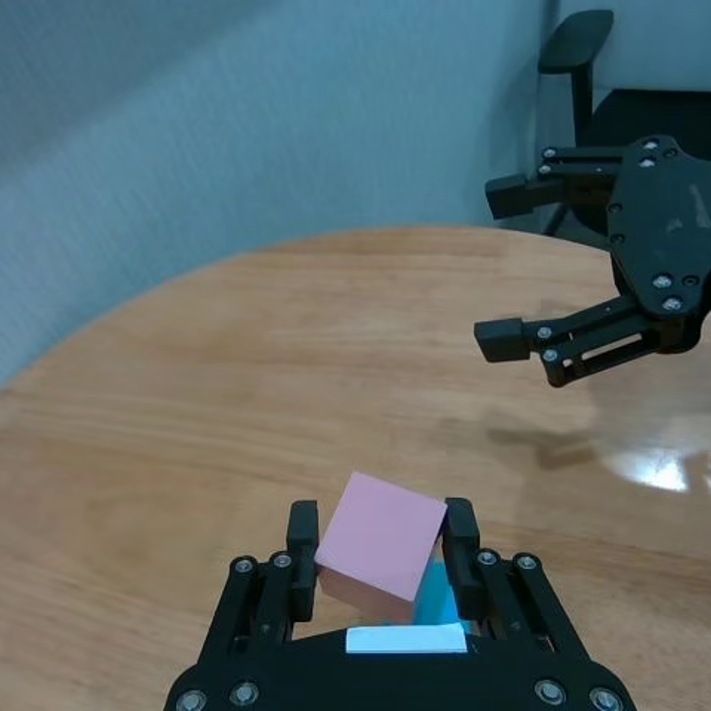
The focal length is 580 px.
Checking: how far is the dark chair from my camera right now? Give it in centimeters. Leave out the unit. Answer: 97.0
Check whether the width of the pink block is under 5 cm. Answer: Yes
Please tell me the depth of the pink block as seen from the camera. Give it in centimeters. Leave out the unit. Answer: 16.3
